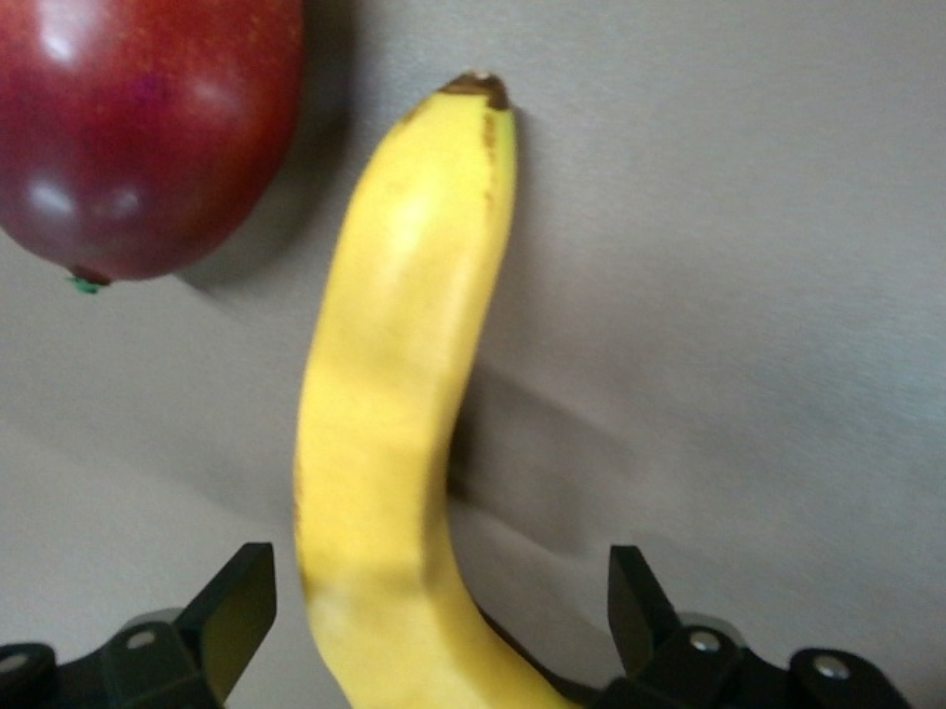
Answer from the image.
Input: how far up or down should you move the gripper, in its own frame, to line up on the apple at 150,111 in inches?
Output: About 4.4 inches up.
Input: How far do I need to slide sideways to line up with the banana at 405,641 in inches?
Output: About 0.3 inches to the left, I think.
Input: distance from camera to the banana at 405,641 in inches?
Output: 5.4 inches or so.
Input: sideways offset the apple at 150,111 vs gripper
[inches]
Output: 1.9 inches to the left.
